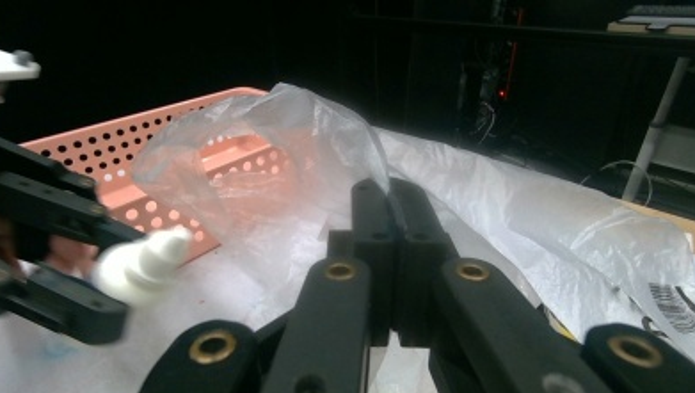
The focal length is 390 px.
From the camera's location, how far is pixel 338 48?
58.63 inches

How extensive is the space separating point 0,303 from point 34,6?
1.07 metres

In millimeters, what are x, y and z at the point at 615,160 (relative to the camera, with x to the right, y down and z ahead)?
(1051, -139, 1489)

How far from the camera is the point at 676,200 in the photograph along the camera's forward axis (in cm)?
150.3

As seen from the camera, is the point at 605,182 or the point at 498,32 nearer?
the point at 498,32

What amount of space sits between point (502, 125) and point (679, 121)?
0.75 meters

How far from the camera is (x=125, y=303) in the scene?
154 mm

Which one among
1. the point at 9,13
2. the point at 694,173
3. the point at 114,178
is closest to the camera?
the point at 114,178

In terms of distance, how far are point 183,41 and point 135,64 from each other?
164 mm

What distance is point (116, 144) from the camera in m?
0.45

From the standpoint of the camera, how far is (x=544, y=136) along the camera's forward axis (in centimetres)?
176.4

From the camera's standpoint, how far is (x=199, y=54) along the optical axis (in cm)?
123.6

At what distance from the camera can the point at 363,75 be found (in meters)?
1.54

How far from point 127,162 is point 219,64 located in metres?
0.95

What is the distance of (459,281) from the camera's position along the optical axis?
0.07 m

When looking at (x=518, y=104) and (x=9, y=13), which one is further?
(x=518, y=104)

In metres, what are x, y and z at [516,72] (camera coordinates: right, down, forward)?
(0.804, -0.593, 1.826)

